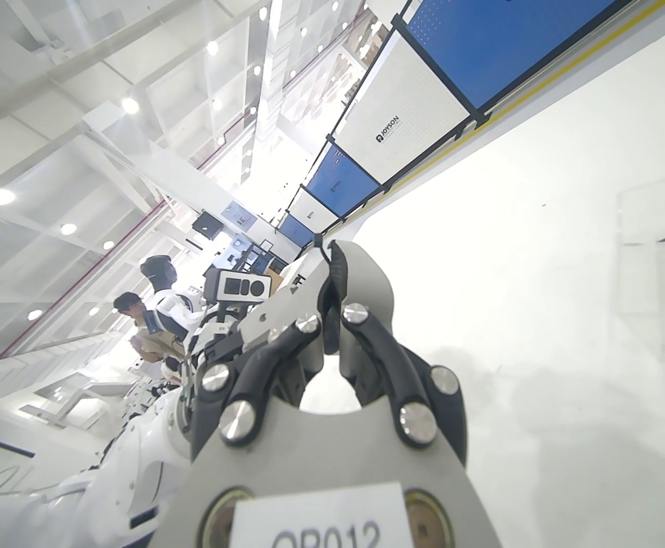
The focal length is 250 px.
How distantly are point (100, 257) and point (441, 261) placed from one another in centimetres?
664.3

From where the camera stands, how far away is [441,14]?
63.15 inches

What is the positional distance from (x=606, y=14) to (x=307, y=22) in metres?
6.196

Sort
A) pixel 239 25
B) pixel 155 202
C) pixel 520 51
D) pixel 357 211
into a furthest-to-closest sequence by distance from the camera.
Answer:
pixel 155 202 > pixel 239 25 > pixel 357 211 > pixel 520 51

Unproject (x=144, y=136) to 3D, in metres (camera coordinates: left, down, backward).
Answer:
(3.109, -2.028, -3.735)

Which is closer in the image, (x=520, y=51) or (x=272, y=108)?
(x=520, y=51)

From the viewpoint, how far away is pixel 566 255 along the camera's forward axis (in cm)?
19.6

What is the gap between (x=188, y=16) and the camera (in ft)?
12.418

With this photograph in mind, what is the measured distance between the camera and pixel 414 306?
1.025 feet

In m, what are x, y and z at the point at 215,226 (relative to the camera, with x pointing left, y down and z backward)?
(2.205, -0.645, -4.267)

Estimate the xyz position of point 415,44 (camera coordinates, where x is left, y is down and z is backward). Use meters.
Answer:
(-0.605, -1.663, -1.795)

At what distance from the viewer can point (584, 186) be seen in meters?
0.220

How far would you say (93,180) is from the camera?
3.991 m

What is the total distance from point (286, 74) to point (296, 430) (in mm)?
7195

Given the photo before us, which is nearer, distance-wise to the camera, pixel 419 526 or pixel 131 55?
pixel 419 526

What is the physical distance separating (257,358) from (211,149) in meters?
6.503

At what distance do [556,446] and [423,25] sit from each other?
2.446m

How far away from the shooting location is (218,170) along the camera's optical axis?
556.8 centimetres

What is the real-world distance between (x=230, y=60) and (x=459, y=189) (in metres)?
6.071

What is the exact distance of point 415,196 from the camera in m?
0.546

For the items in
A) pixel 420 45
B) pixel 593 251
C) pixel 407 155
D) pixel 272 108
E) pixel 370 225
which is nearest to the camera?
pixel 593 251

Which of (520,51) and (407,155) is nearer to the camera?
(520,51)

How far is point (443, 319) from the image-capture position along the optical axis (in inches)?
10.18
